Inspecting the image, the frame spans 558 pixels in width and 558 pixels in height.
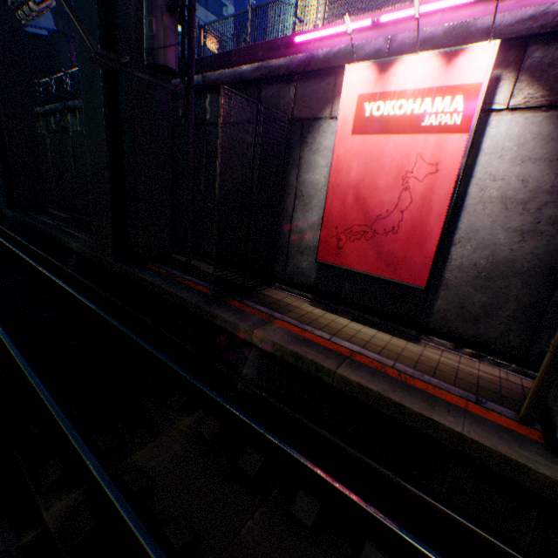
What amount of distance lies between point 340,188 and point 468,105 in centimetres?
269

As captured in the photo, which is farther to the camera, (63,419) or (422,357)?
(422,357)

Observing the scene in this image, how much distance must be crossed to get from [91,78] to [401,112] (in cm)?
906

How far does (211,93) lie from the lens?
9273 millimetres

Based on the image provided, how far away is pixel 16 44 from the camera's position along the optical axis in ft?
49.7

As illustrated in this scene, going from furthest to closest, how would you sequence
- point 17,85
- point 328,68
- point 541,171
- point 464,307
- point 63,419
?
point 17,85
point 328,68
point 464,307
point 541,171
point 63,419

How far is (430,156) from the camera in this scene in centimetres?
541

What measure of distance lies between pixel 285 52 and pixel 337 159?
400cm

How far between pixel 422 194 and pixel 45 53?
28.4 m

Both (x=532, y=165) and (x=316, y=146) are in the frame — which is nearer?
(x=532, y=165)

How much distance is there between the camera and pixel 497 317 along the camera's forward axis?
19.0 ft

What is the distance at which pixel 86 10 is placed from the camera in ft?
26.1

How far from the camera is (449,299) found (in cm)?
623

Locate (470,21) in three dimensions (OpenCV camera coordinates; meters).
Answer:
(3.48, -4.68, 5.07)

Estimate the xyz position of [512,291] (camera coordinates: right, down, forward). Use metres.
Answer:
(4.65, 0.25, 5.56)

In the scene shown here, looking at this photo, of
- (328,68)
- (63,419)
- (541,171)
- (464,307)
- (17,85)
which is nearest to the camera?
(63,419)

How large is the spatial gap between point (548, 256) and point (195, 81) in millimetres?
10817

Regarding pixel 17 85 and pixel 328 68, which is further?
pixel 17 85

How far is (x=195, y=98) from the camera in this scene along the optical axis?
9.74m

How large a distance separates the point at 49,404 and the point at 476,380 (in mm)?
7623

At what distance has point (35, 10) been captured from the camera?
16.2 feet

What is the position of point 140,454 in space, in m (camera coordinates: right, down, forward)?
(-2.20, 2.79, 4.43)

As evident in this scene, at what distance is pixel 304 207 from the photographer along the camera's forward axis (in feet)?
26.3
